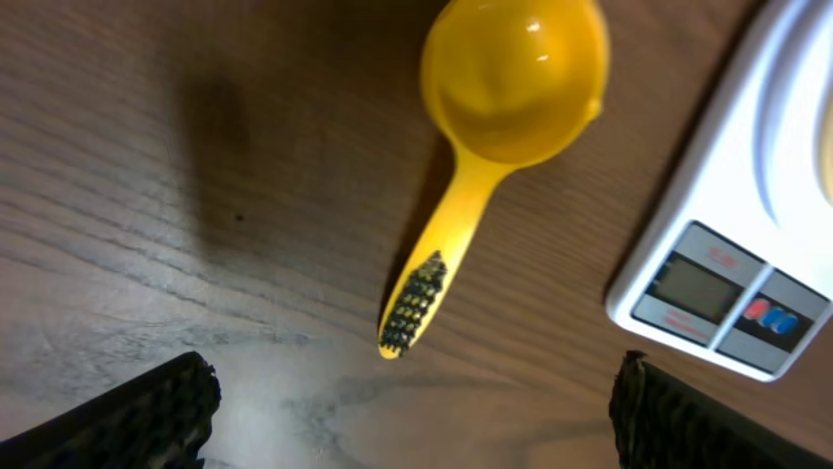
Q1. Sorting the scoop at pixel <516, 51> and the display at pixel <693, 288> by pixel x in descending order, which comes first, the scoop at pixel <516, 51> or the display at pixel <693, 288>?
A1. The display

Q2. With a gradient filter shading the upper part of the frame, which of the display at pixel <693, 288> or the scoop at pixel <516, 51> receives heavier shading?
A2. The scoop

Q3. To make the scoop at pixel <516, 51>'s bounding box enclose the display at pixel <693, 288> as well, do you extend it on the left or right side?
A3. Right

